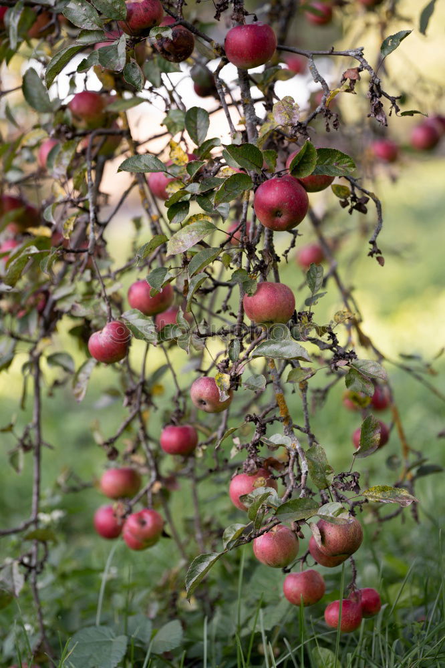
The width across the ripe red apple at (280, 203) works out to 0.069 meters.
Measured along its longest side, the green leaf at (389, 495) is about 0.068 meters.
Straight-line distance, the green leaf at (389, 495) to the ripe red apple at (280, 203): 0.373 meters.
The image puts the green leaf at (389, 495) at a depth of 1.182 meters.
